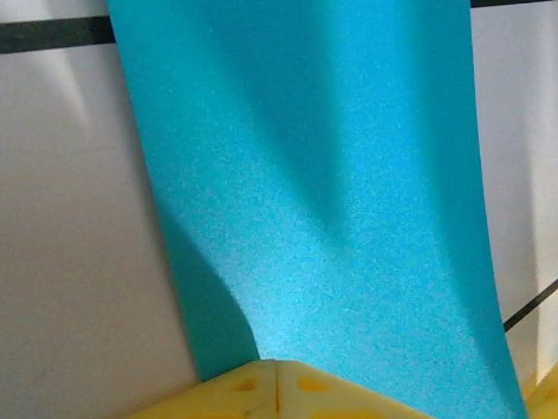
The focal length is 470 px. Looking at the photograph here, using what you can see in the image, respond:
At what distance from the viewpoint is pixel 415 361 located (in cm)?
12.4

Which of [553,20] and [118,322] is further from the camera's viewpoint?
[553,20]

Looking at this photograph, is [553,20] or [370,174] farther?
[553,20]

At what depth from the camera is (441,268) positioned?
12.7 cm

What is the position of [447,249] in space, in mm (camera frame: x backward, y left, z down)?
(-128, -46, 11)

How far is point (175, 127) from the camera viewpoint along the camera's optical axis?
0.256 feet

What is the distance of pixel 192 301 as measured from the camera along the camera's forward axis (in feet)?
0.27

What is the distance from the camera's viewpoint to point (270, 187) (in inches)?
3.59

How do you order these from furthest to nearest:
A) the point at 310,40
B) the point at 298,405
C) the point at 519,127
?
1. the point at 519,127
2. the point at 310,40
3. the point at 298,405

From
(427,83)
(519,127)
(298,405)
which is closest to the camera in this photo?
(298,405)

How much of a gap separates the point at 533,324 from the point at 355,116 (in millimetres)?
113

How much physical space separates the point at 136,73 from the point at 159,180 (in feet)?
0.06

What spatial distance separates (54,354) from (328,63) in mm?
74

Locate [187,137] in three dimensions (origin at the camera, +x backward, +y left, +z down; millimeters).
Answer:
(-80, 16, -12)

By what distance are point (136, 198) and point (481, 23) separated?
10.8cm

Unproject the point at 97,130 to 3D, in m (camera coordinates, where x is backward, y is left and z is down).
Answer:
(-0.071, 0.028, -0.012)

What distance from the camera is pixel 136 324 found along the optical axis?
0.253 ft

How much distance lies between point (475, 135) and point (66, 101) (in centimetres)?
10.8

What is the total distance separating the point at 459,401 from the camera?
0.14 metres

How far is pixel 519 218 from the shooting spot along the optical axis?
0.500 feet

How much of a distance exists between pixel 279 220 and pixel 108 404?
0.04m

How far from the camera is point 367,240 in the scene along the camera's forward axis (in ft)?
0.36

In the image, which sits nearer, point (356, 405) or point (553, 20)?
point (356, 405)
